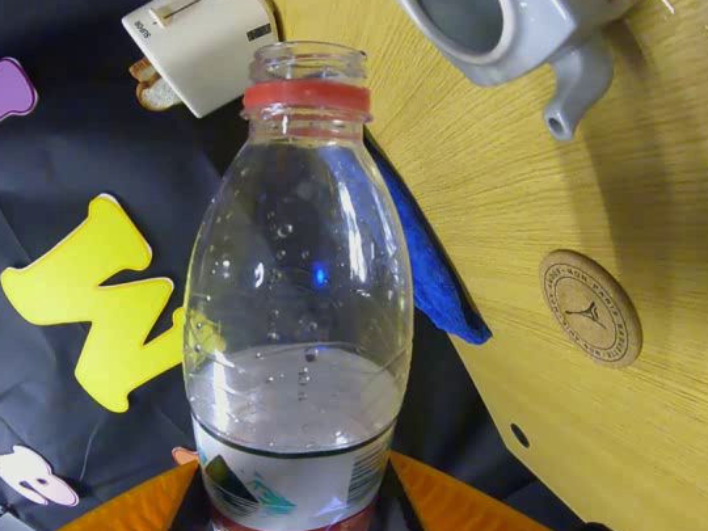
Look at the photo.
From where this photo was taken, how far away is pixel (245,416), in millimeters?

92 millimeters

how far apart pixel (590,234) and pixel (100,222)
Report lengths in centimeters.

60.9 centimeters

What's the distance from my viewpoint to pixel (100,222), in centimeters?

54.0 centimeters

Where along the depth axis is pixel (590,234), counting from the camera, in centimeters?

22.0 centimeters

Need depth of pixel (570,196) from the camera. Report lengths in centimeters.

21.6 centimeters

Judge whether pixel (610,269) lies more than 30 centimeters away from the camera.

Nope

